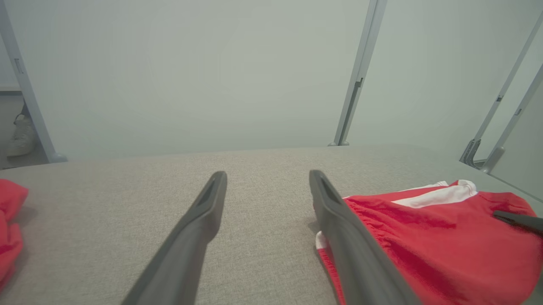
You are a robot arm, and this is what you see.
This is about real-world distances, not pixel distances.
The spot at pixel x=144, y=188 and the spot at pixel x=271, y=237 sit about 18.9 centimeters from each other.
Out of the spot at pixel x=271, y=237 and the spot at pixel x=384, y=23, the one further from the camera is the spot at pixel x=384, y=23.
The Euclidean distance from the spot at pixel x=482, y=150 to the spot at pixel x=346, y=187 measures 139.6 centimeters.
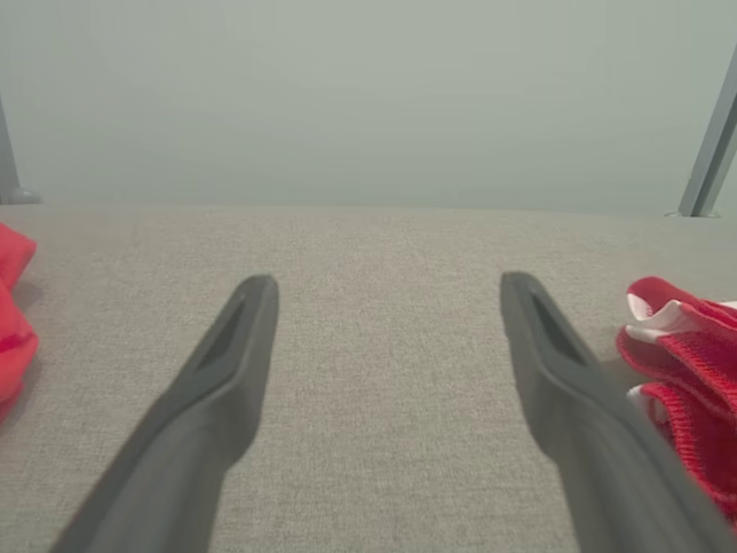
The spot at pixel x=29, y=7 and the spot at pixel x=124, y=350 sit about 54.9 centimeters from each other.
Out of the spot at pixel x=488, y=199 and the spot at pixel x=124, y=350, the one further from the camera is the spot at pixel x=488, y=199.
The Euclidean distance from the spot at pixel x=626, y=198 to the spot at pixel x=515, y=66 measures 27.3 centimeters.
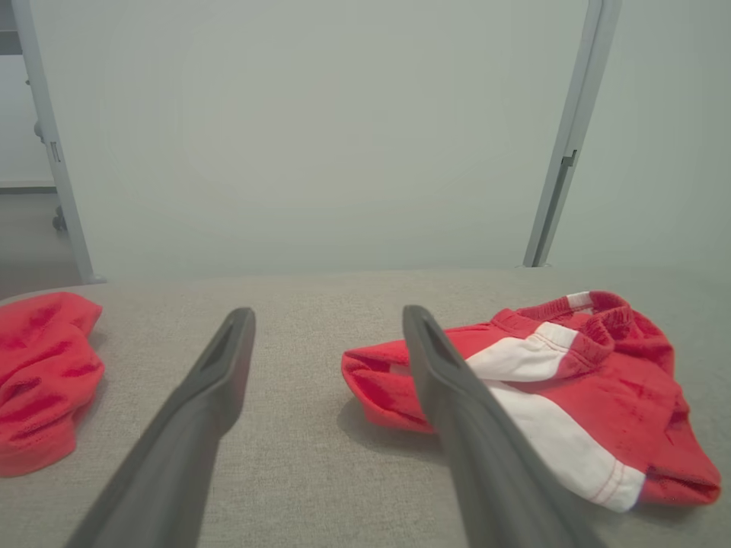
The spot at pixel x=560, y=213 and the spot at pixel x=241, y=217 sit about 68.9 centimeters from each other.
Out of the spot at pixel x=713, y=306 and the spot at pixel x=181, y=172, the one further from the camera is the spot at pixel x=181, y=172.
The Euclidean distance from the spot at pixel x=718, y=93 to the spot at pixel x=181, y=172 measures 110.0 centimeters.
